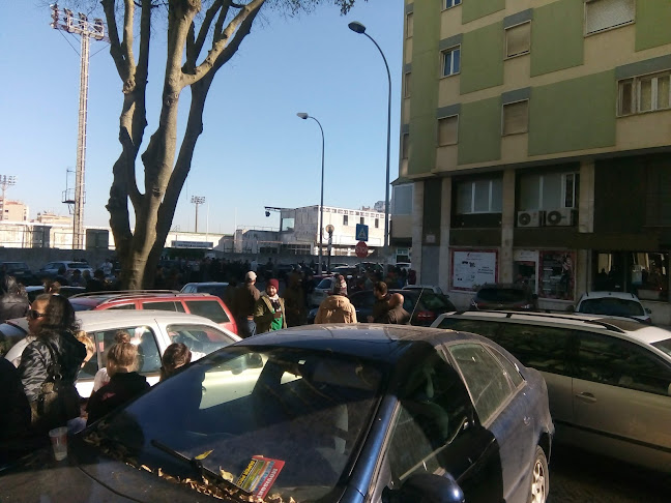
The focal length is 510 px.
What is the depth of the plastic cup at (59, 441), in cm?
234.4
